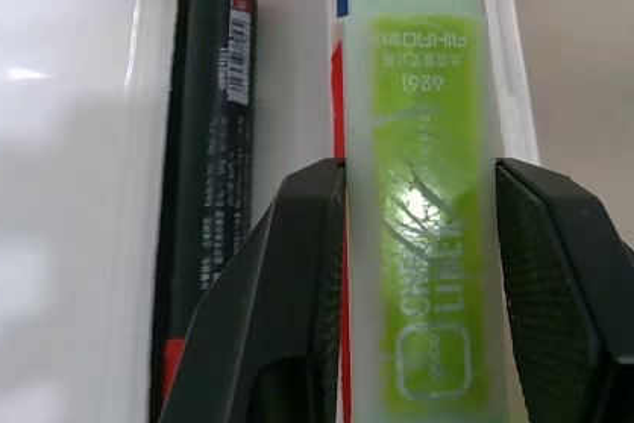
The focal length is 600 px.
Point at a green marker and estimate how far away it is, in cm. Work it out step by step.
Pixel: (425, 281)
Edges: (351, 240), (495, 237)
Span in pixels = sqrt((495 - 351)^2 + (240 - 237)^2) = 144 px
Actual span ≈ 2.3 cm
Depth = focal length * actual span / span in pixels = 600 * 2.3 / 144 = 9.6 cm
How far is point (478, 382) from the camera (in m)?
0.088
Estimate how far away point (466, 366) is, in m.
0.088
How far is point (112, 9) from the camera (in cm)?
17.7
